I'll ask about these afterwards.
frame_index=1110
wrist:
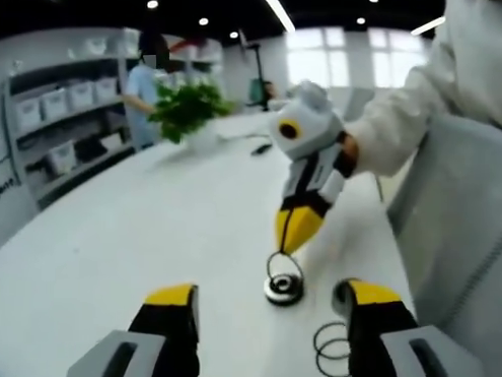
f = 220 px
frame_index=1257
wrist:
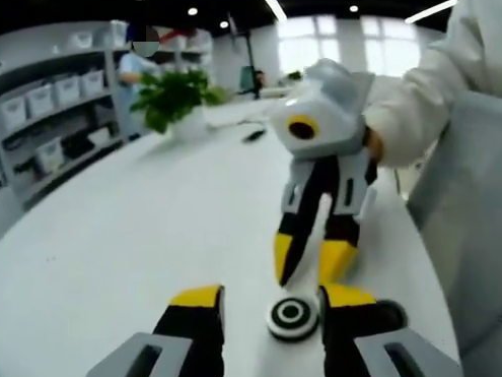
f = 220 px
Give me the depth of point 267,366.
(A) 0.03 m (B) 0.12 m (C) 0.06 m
B
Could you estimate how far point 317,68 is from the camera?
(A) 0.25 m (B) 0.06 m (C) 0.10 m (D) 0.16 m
D
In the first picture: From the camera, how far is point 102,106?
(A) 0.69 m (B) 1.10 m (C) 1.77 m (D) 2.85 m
C
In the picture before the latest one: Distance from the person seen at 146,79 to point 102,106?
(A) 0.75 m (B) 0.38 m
A
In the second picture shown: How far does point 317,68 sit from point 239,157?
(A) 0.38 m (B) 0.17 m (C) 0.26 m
A
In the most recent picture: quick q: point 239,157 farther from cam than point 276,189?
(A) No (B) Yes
B
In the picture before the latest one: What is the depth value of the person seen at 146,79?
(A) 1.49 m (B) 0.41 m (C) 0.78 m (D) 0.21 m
A
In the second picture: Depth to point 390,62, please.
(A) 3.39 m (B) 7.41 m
A
